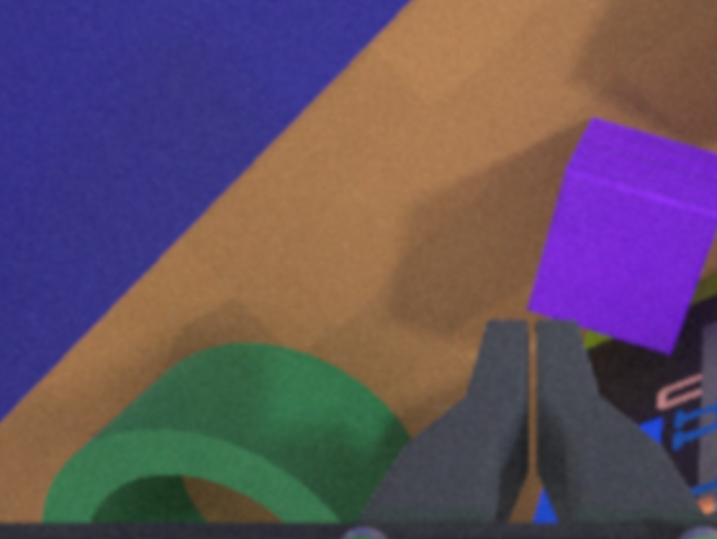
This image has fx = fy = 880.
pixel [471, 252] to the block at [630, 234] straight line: 7.1 centimetres
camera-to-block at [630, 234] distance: 18.0 centimetres
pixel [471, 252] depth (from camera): 24.6 centimetres
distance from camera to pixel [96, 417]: 32.4 centimetres
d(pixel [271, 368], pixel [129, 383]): 6.4 centimetres
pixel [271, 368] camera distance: 27.2 centimetres
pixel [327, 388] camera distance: 26.9 centimetres
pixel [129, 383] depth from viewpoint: 31.2 centimetres
